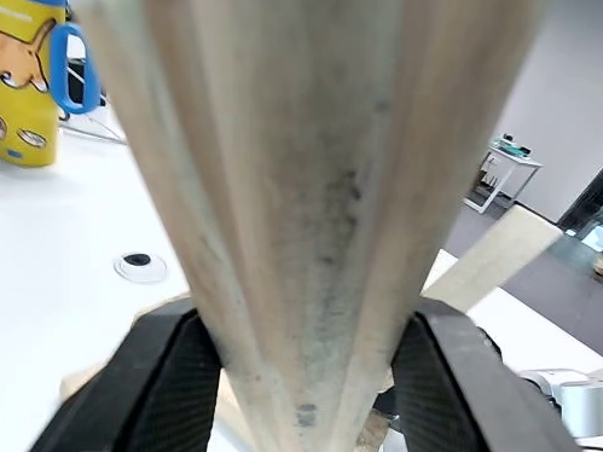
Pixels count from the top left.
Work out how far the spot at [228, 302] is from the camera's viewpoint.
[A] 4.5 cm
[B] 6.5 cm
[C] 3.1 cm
[B] 6.5 cm
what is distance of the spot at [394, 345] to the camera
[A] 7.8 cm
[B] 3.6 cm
[A] 7.8 cm
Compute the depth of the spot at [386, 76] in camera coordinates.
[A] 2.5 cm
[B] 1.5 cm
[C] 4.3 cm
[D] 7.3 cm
[C] 4.3 cm
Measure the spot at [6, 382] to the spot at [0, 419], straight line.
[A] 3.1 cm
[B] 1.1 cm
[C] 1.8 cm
[A] 3.1 cm
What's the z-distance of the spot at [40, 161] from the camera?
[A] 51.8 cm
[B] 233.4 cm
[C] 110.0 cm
[A] 51.8 cm
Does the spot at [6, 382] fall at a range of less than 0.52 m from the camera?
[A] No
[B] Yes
[B] Yes
